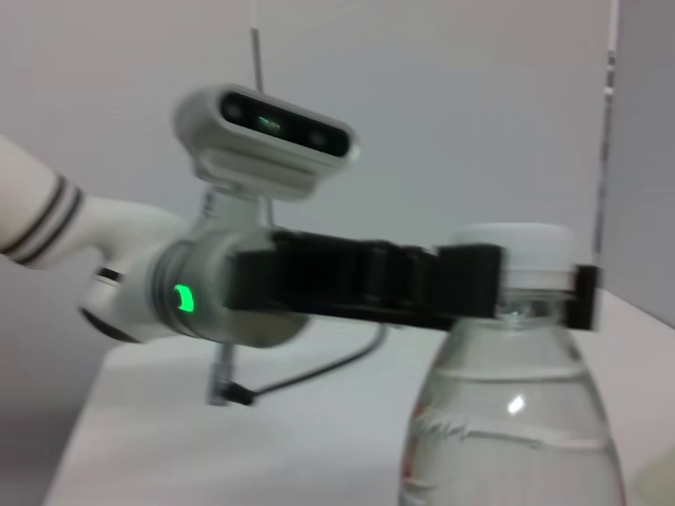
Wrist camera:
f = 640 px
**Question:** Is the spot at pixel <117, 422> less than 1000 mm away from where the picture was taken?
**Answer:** yep

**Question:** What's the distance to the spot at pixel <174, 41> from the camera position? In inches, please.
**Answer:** 27 in

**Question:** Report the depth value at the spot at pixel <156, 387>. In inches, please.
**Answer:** 25 in

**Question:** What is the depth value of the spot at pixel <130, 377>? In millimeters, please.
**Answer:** 649 mm

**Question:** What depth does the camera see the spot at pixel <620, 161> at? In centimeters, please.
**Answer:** 75 cm

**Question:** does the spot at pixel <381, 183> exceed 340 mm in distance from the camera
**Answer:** yep

